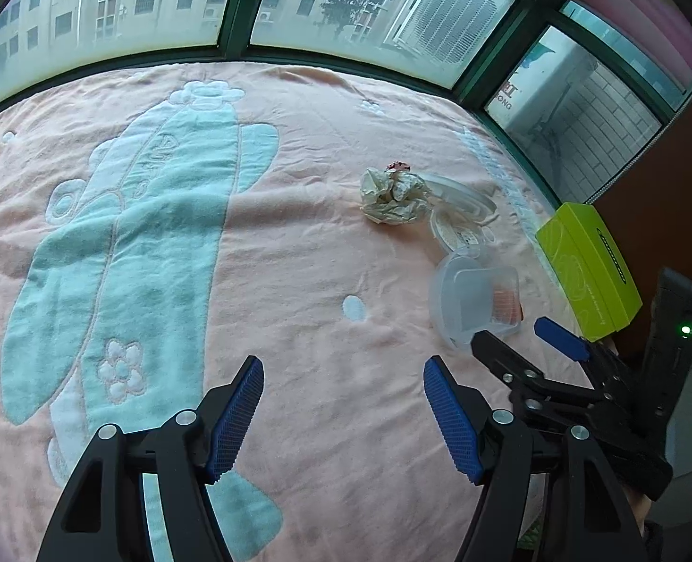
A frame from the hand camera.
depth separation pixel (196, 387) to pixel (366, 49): 13.0 in
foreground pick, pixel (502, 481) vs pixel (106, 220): Pixel (502, 481)
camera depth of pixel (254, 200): 8.8 in
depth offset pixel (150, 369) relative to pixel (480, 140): -15.7 in
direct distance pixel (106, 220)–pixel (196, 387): 5.8 in
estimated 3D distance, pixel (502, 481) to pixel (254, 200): 9.3 in
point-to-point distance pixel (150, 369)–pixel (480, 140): 26.8 in
